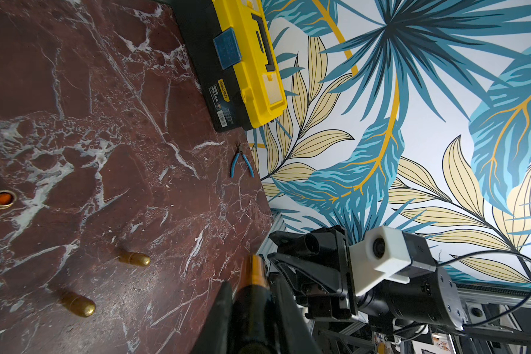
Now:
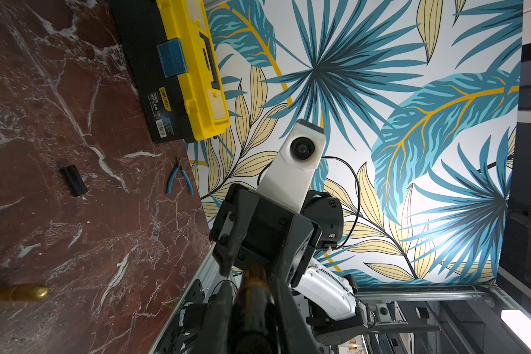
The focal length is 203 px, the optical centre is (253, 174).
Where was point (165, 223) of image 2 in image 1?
[230, 204]
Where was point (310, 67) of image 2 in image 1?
[382, 24]
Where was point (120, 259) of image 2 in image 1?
[197, 235]
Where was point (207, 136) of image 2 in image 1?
[263, 122]
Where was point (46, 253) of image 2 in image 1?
[146, 229]
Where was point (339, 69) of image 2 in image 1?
[424, 19]
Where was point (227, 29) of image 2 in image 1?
[281, 0]
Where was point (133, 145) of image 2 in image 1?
[200, 137]
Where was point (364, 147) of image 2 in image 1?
[458, 116]
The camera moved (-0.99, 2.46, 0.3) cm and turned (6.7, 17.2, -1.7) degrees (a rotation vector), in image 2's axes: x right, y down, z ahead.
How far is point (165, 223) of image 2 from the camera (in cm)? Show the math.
Match in image 1: (230, 204)
Lens distortion: small
With the camera's turn undone = (230, 204) rotated by (-6.7, -17.2, 1.7) degrees = (161, 231)
Disparity in y = 231 - 223 = 8 px, too small to triangulate
Depth by eye ≈ 54.4 cm
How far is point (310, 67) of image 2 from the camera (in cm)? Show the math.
Match in image 1: (382, 24)
Lens distortion: small, but non-square pixels can throw off triangulation
Depth by eye ≈ 60.4 cm
